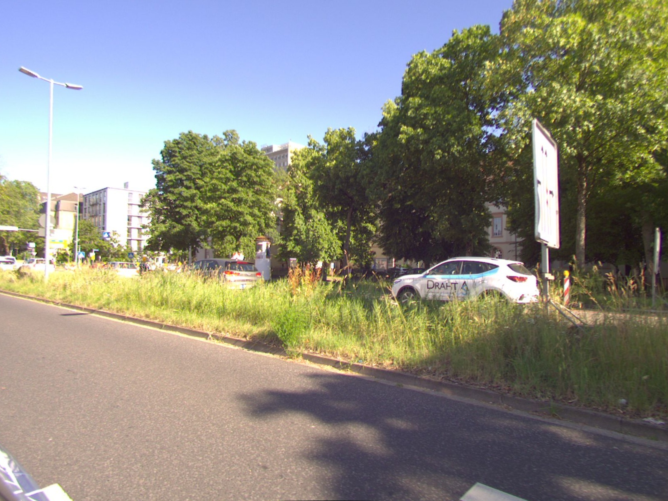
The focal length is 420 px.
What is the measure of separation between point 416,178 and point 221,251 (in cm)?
3564

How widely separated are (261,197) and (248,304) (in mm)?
31399

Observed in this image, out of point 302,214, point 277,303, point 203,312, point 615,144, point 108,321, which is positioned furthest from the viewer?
point 302,214

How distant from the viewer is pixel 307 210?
5866 cm

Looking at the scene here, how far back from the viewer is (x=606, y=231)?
26757 mm

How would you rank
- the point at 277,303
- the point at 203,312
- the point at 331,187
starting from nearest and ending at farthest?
1. the point at 277,303
2. the point at 203,312
3. the point at 331,187

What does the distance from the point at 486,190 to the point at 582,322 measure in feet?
59.7

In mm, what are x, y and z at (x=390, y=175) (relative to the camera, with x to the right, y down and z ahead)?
(2966, -3874, 22017)

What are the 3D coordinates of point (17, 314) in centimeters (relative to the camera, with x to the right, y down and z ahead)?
(-887, 175, 1161)

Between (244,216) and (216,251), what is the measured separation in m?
19.3

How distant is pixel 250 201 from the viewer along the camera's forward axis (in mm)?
36342

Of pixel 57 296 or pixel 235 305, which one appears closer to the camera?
pixel 235 305

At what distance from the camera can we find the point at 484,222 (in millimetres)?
22216

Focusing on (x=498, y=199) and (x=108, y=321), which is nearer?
(x=108, y=321)

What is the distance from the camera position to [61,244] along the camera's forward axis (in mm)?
59854

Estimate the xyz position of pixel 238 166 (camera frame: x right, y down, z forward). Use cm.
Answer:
(-870, -738, 3776)

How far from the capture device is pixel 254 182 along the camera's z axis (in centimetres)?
3740

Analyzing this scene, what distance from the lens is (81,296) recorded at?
1304 cm

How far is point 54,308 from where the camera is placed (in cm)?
1287

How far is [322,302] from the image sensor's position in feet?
25.0

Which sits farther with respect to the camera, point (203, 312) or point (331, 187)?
point (331, 187)

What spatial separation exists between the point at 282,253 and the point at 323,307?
171ft

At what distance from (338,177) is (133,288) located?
16657mm
